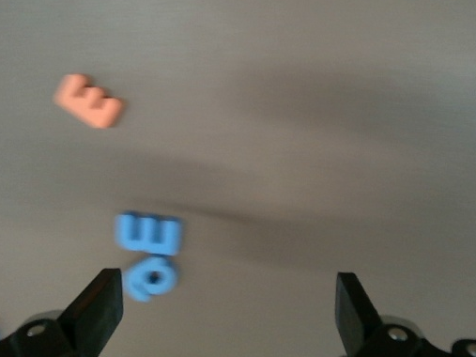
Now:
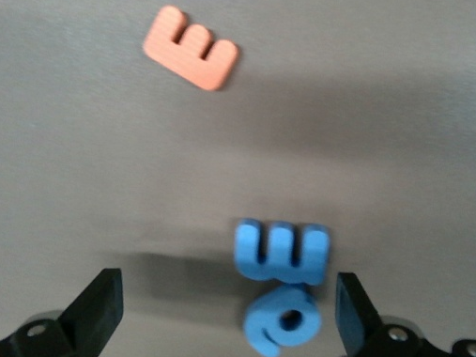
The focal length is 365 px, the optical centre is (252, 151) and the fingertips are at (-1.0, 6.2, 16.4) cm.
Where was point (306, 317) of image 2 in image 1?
[166, 276]
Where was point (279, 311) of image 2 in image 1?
[147, 271]
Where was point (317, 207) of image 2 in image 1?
[176, 205]
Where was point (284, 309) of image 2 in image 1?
[150, 270]
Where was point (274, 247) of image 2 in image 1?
[142, 230]
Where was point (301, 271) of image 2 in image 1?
[161, 246]
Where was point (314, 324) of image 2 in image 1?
[172, 281]
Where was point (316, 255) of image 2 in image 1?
[173, 236]
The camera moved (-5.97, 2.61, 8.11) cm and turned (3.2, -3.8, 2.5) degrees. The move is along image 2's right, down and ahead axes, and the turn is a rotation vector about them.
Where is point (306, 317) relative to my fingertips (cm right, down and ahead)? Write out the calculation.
Same point in image 1: (166, 276)
Lens distortion: small
With the camera's turn undone = (166, 276) rotated by (-3.2, 3.8, -2.5) degrees = (196, 301)
Parallax in x = 196 − 306 = -110 px
Pixels from centre = 196 − 252 = -56 px
Depth = (focal length × move right − pixels from centre × move ahead) ÷ parallax = (365 × (-5.97) − (-56) × 8.11) ÷ (-110) = (-2179.05 − (-454.16)) ÷ (-110) = -1724.89 ÷ (-110) = 15.7 cm
Right of the camera = (x − centre x) × depth ÷ focal length = (306 − 252) × 15.7 ÷ 365 = 2.3 cm
Down from the camera = (y − centre y) × depth ÷ focal length = (317 − 151) × 15.7 ÷ 365 = 7.1 cm
From the fingertips = (right, down, depth) − fingertips = (2.3, 7.1, 15.7) − (-1.0, 6.2, 16.4) = (3.3, 0.9, -0.7) cm
Is that point where the fingertips would close? maybe
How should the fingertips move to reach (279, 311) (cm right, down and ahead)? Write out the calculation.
Same point in image 1: (147, 271)
Lens distortion: small
With the camera's turn undone = (147, 271) rotated by (-3.2, 3.8, -2.5) degrees = (177, 296)
Parallax in x = 177 − 279 = -102 px
Pixels from centre = 177 − 252 = -75 px
Depth = (focal length × move right − pixels from centre × move ahead) ÷ parallax = (365 × (-5.97) − (-75) × 8.11) ÷ (-102) = (-2179.05 − (-608.25)) ÷ (-102) = -1570.8 ÷ (-102) = 15.4 cm
Right of the camera = (x − centre x) × depth ÷ focal length = (279 − 252) × 15.4 ÷ 365 = 1.1 cm
Down from the camera = (y − centre y) × depth ÷ focal length = (311 − 151) × 15.4 ÷ 365 = 6.8 cm
From the fingertips = (right, down, depth) − fingertips = (1.1, 6.8, 15.4) − (-1.0, 6.2, 16.4) = (2.1, 0.6, -1.0) cm
Is that point where the fingertips would close? maybe
